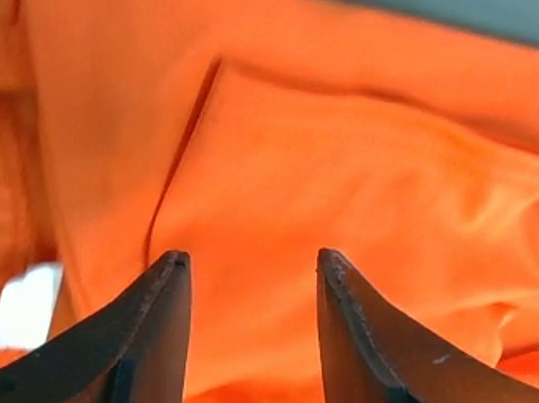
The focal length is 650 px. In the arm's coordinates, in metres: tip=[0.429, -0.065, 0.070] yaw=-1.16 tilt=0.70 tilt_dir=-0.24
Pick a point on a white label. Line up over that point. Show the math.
White label: pixel (25, 305)
Where the gripper would land: (194, 215)
Gap right in the image ~ -0.046 m
Gap up in the image ~ -0.021 m
Image right, in the arm's axes = (cos(yaw), sin(yaw)) = (cos(-1.16), sin(-1.16)) = (0.399, -0.917)
Image up, in the arm's axes = (-sin(yaw), cos(yaw)) = (0.917, 0.399)
Move = gap right * image right + gap up * image up = -0.046 * (0.399, -0.917) + (-0.021) * (0.917, 0.399) = (-0.038, 0.034) m
New position = tip + move = (0.429, -0.065) + (-0.038, 0.034) = (0.391, -0.031) m
Distance to move = sqrt((-0.038)**2 + 0.034**2) = 0.051 m
Lined up to begin with (within 0.02 m)? 0.051 >= 0.02, so no
